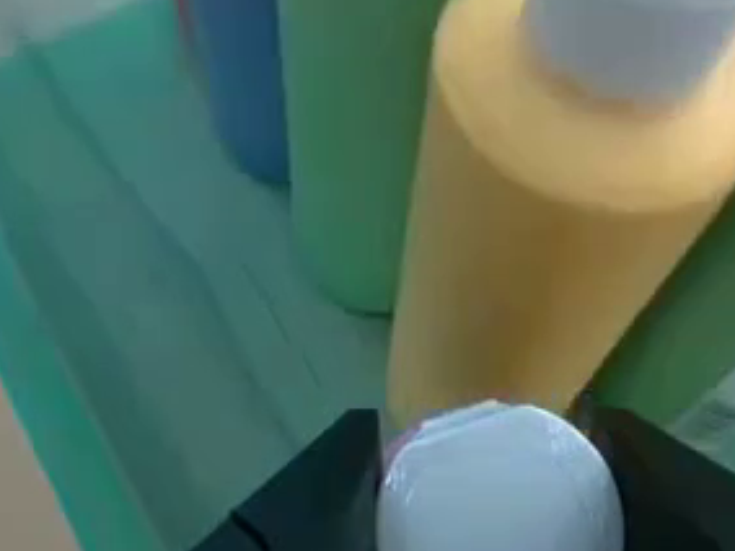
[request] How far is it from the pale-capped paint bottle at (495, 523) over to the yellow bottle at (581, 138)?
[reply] 2.0 inches
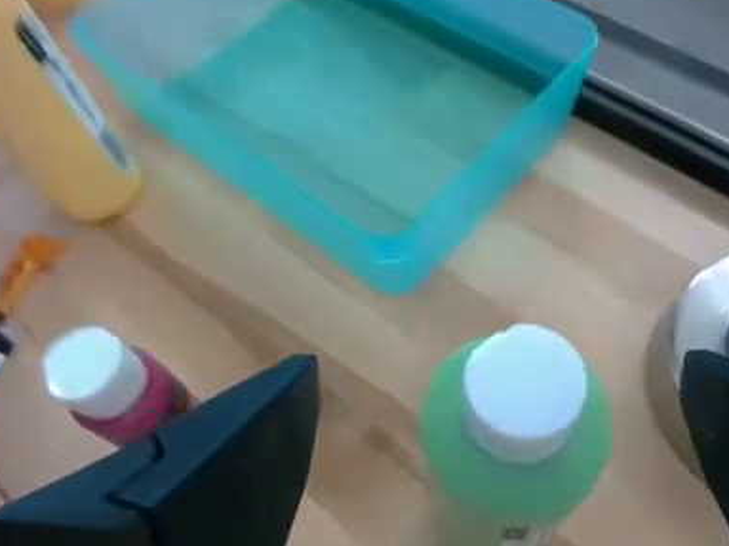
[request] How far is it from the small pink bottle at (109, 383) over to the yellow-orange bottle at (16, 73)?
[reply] 6.4 inches
